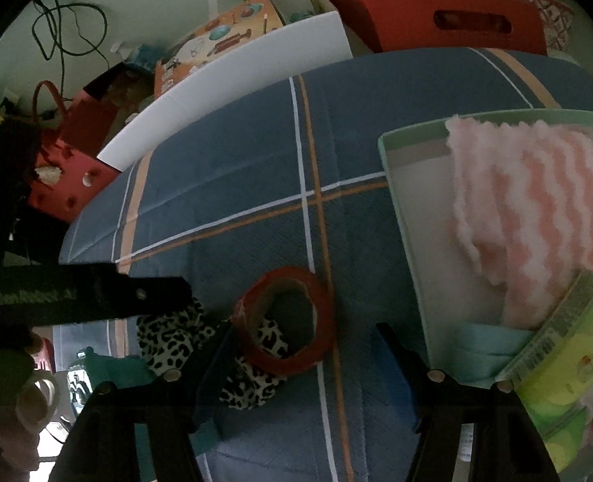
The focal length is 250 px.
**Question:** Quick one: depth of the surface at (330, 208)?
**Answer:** The surface at (330, 208) sits about 0.152m away.

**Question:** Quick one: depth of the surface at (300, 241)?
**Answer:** The surface at (300, 241) sits about 0.153m away.

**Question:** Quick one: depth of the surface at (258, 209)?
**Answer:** The surface at (258, 209) sits about 0.173m away.

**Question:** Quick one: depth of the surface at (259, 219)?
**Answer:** The surface at (259, 219) sits about 0.169m away.

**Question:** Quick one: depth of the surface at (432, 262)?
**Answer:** The surface at (432, 262) sits about 0.116m away.

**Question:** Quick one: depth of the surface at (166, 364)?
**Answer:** The surface at (166, 364) sits about 0.110m away.

